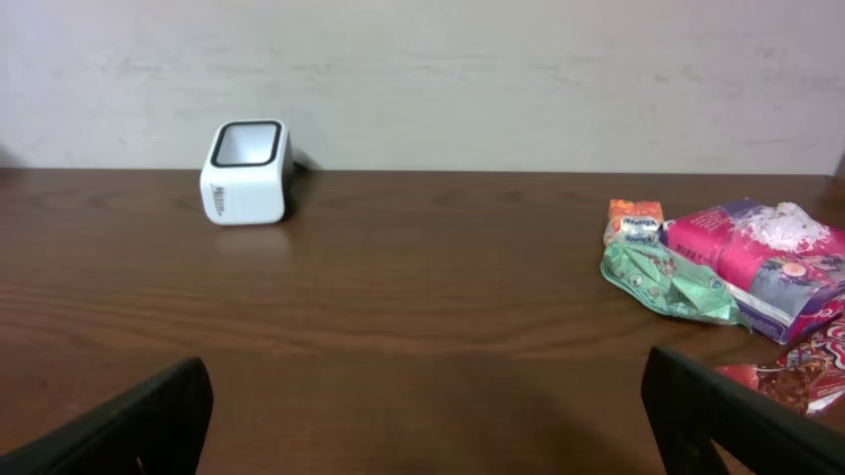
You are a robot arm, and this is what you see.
Prompt: Left/right offset of the green packet at pixel (679,288) with respect to the end effector? Reply in plain English.
Response: Probably 0.197 metres to the right.

Prompt: State the distance between the gripper fingertips and the orange patterned packet at pixel (635,217). Reply in plain English.
Response: The fingertips are 0.409 metres from the orange patterned packet at pixel (635,217).

Prompt: How far must the jaws travel forward to reach the level of the green packet at pixel (679,288)? Reply in plain English.
Response: I'd say 0.207 metres.

